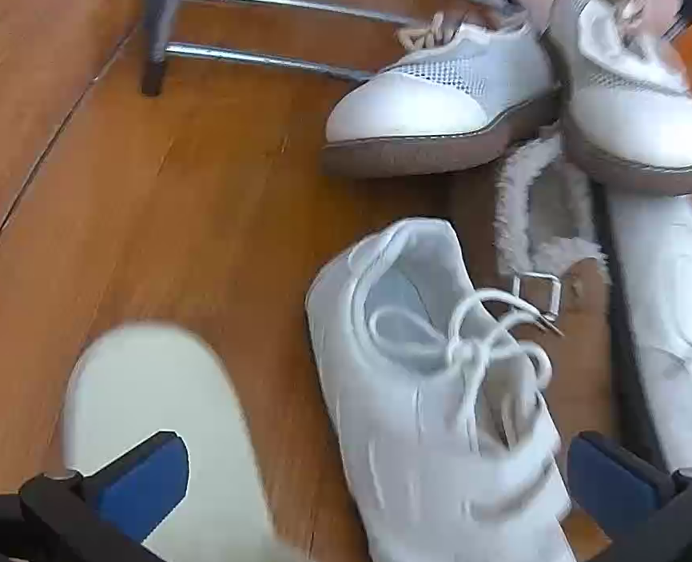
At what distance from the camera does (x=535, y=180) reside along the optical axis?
358 mm

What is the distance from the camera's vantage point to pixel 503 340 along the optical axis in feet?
0.892

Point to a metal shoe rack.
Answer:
[300, 6]

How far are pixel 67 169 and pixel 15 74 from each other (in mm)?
93

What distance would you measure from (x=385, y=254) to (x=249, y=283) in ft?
0.310

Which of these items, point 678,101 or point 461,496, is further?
point 678,101

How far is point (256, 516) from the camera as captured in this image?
252mm

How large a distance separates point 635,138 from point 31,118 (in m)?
0.371

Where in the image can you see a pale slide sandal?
(176, 421)

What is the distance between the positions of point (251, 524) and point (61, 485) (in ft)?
0.593

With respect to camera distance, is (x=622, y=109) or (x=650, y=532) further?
(x=622, y=109)

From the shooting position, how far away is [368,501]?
26.5cm

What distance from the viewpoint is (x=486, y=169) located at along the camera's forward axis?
36.4 centimetres

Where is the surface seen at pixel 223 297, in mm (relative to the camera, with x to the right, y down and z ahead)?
(-68, 9, 326)

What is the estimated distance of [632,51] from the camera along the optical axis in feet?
1.184

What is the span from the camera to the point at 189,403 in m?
0.260

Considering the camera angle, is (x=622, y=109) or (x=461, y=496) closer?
(x=461, y=496)

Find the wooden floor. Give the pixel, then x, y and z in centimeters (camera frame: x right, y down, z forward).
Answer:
[112, 189], at (-13.6, -5.4, 32.9)

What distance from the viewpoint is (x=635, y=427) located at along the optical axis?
1.008ft

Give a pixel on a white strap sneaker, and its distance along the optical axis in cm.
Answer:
[431, 413], 24.9 cm

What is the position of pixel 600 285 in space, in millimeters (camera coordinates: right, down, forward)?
(149, 2, 329)
